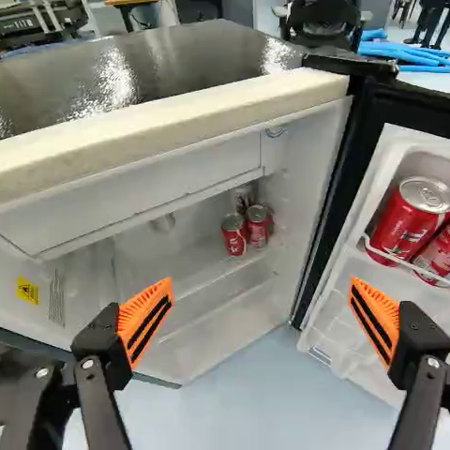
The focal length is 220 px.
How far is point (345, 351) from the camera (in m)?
0.549
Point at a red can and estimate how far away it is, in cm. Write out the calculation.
Pixel: (421, 203)
Edges: (395, 256), (433, 180)
Span in the image = sqrt((433 - 395)^2 + (256 - 180)^2) = 85 px
Real span: about 9.0 cm
Depth = focal length * real span / span in the image = 220 * 9.0 / 85 = 23.3 cm
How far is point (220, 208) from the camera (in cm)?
72.7
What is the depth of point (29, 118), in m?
0.180
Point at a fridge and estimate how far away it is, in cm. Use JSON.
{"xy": [37, 264], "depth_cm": 29.0}
